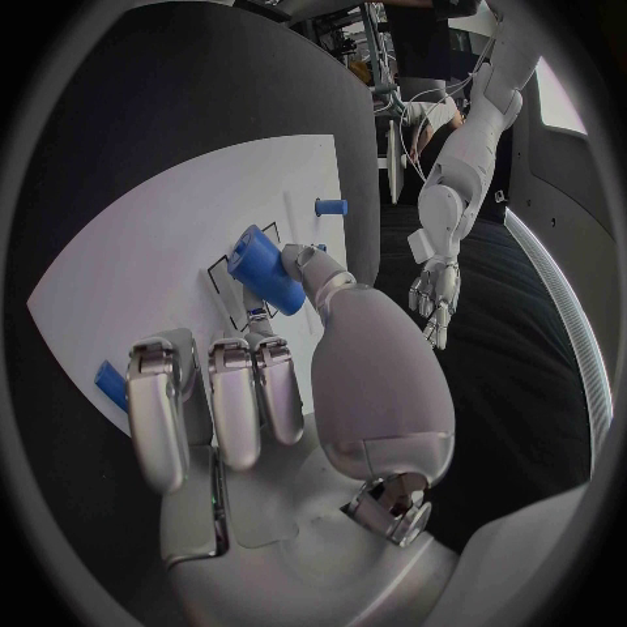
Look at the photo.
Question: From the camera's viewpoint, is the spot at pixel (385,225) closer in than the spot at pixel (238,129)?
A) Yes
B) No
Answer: B) No

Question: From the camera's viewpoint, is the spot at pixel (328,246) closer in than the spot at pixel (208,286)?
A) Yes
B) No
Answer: B) No

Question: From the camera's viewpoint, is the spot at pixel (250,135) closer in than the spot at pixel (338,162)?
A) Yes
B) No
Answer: A) Yes

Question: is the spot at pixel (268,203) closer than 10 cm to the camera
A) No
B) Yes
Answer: A) No

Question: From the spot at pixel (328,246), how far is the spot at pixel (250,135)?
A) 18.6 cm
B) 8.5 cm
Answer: A) 18.6 cm

